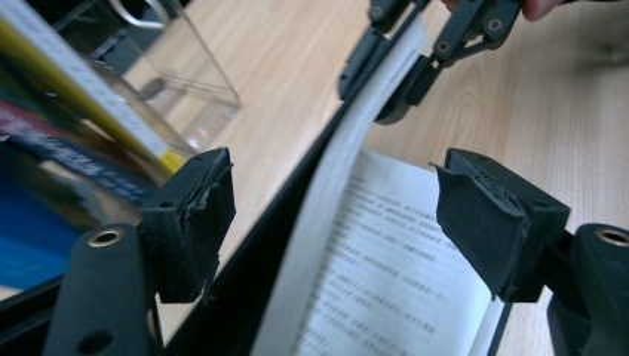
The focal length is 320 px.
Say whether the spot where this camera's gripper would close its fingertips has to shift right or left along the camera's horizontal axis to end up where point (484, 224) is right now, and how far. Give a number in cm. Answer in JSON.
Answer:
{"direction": "right", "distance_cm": 3.4}

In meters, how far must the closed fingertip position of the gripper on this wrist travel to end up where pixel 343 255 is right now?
0.112

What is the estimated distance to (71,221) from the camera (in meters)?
0.267

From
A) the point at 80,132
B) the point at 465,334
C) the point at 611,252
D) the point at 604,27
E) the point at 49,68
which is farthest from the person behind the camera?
the point at 604,27

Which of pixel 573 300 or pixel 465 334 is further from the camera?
pixel 465 334

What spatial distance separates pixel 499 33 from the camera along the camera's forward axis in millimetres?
145

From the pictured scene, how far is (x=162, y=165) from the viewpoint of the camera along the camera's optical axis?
0.296 m

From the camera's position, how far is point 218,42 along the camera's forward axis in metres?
0.463

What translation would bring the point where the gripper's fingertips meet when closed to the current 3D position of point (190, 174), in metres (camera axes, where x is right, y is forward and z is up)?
(-0.043, -0.025, 0.003)

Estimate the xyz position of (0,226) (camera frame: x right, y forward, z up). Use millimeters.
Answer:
(-186, 190, -28)

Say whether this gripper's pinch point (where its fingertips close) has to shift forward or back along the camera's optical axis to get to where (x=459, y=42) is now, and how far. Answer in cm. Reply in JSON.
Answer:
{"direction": "forward", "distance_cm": 3.9}

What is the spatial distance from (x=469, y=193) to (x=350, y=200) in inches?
5.62

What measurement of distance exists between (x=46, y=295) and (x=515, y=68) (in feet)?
1.139

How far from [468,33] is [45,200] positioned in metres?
0.324

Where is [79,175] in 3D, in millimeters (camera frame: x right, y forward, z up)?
(-166, 225, 2)

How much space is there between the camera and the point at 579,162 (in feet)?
0.747

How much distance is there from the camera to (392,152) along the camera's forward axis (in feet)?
0.905

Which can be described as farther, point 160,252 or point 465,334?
point 465,334

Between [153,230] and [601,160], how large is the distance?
283mm

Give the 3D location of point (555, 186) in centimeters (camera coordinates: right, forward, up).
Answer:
(16.8, 22.2, -0.5)

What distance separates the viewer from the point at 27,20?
190 mm

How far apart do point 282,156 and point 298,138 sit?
0.080ft

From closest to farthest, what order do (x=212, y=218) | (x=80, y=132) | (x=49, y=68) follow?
(x=212, y=218) < (x=49, y=68) < (x=80, y=132)

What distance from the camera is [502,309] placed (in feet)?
0.624

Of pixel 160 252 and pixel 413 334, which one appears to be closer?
pixel 160 252

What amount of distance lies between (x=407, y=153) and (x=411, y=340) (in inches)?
5.74

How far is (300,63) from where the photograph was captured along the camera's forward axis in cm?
38.1
